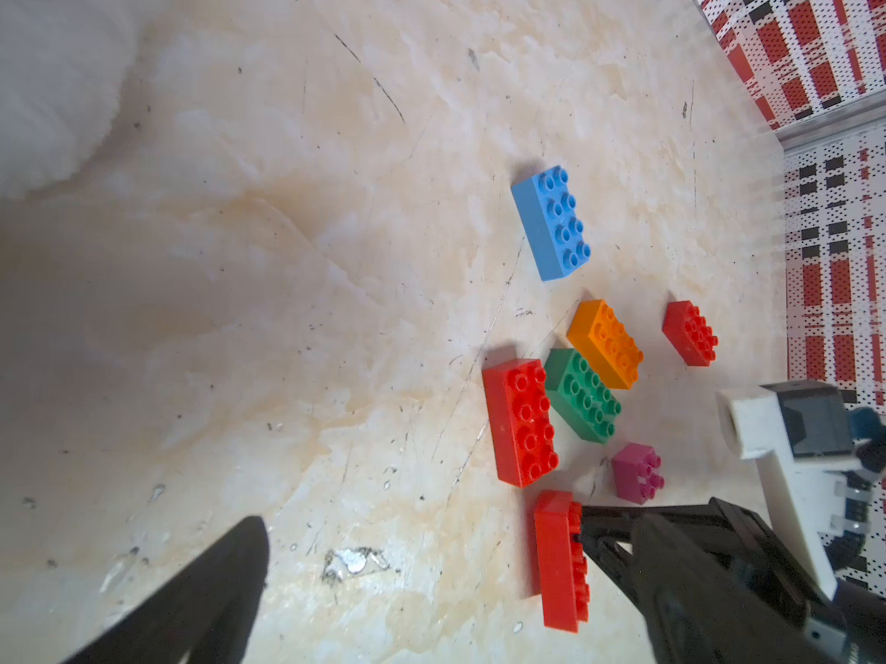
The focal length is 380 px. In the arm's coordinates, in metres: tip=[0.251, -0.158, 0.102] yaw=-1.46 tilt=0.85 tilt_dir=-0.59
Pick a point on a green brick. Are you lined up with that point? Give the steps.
Green brick: at (582, 395)
Where the gripper would land if lowered straight down: (327, 471)
Offset right in the picture ≈ 0.156 m
Offset up in the picture ≈ 0.030 m
Picture right, in the arm's axes = (cos(yaw), sin(yaw)) = (cos(-1.46), sin(-1.46)) = (0.111, -0.994)
Picture up, in the arm's axes = (-sin(yaw), cos(yaw)) = (0.994, 0.111)
Move = offset right × picture right + offset up × picture up = 0.156 × (0.111, -0.994) + 0.030 × (0.994, 0.111) = (0.047, -0.152) m
New position = tip + move = (0.251, -0.158) + (0.047, -0.152) = (0.298, -0.310) m
Distance to move = √(0.047² + (-0.152)²) = 0.159 m
Lined up (within 0.02 m)? 0.159 ≥ 0.02, so no
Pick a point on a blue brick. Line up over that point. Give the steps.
Blue brick: at (551, 225)
Where the gripper would land if lowered straight down: (327, 471)
Offset right in the picture ≈ 0.128 m
Offset up in the picture ≈ 0.131 m
Picture right, in the arm's axes = (cos(yaw), sin(yaw)) = (cos(-1.46), sin(-1.46)) = (0.111, -0.994)
Picture up, in the arm's axes = (-sin(yaw), cos(yaw)) = (0.994, 0.111)
Move = offset right × picture right + offset up × picture up = 0.128 × (0.111, -0.994) + 0.131 × (0.994, 0.111) = (0.144, -0.113) m
New position = tip + move = (0.251, -0.158) + (0.144, -0.113) = (0.395, -0.271) m
Distance to move = √(0.144² + (-0.113)²) = 0.183 m
Already lined up (within 0.02 m)? 0.183 ≥ 0.02, so no
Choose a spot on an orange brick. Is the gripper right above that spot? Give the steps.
Orange brick: at (605, 344)
Where the gripper would land if lowered straight down: (327, 471)
Offset right in the picture ≈ 0.186 m
Offset up in the picture ≈ 0.063 m
Picture right, in the arm's axes = (cos(yaw), sin(yaw)) = (cos(-1.46), sin(-1.46)) = (0.111, -0.994)
Picture up, in the arm's axes = (-sin(yaw), cos(yaw)) = (0.994, 0.111)
Move = offset right × picture right + offset up × picture up = 0.186 × (0.111, -0.994) + 0.063 × (0.994, 0.111) = (0.083, -0.178) m
New position = tip + move = (0.251, -0.158) + (0.083, -0.178) = (0.334, -0.336) m
Distance to move = √(0.083² + (-0.178)²) = 0.196 m
Lined up (within 0.02 m)? 0.196 ≥ 0.02, so no
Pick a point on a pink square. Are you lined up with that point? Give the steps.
Pink square: at (637, 472)
Where the gripper would land if lowered straight down: (327, 471)
Offset right in the picture ≈ 0.232 m
Offset up in the picture ≈ -0.026 m
Picture right, in the arm's axes = (cos(yaw), sin(yaw)) = (cos(-1.46), sin(-1.46)) = (0.111, -0.994)
Picture up, in the arm's axes = (-sin(yaw), cos(yaw)) = (0.994, 0.111)
Move = offset right × picture right + offset up × picture up = 0.232 × (0.111, -0.994) + (-0.026) × (0.994, 0.111) = (0.000, -0.233) m
New position = tip + move = (0.251, -0.158) + (0.000, -0.233) = (0.251, -0.391) m
Distance to move = √(0.000² + (-0.233)²) = 0.233 m
Lined up (within 0.02 m)? 0.233 ≥ 0.02, so no
